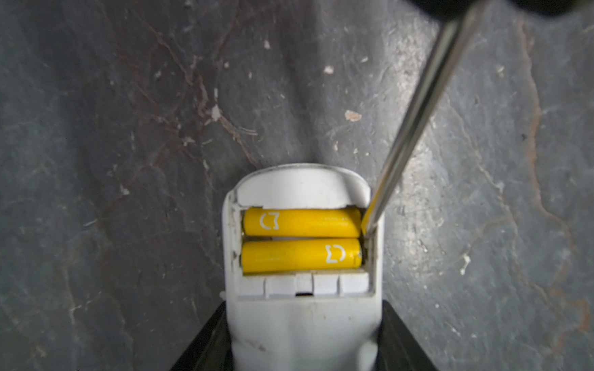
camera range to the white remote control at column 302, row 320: 7.7 cm
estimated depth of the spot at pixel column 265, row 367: 7.8 cm
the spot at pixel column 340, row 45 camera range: 8.8 cm
